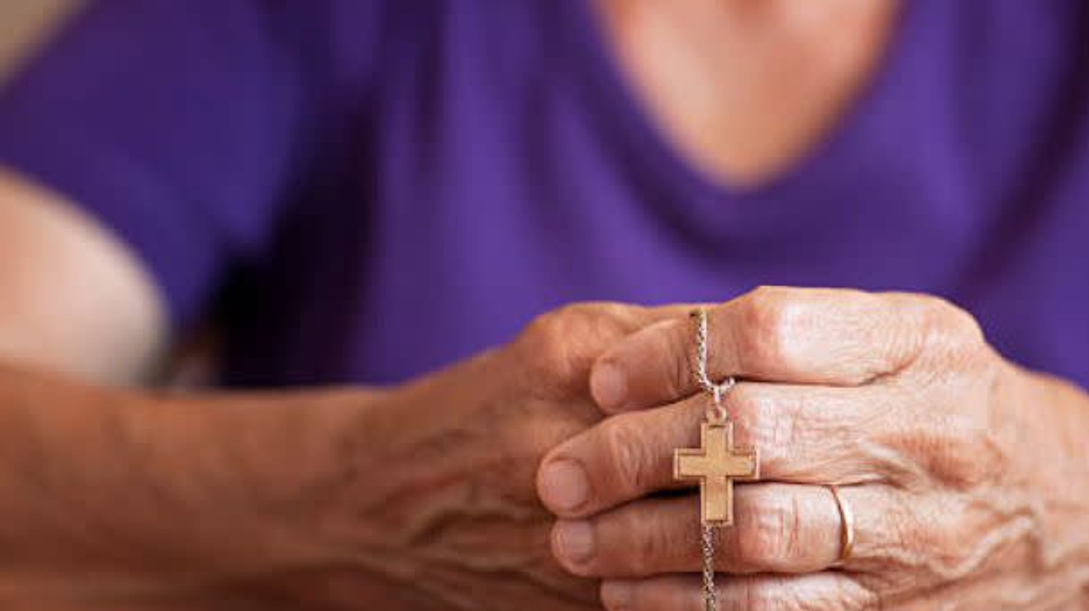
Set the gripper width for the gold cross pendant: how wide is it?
About 1.8 cm across.
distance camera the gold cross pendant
45.6 cm or so.
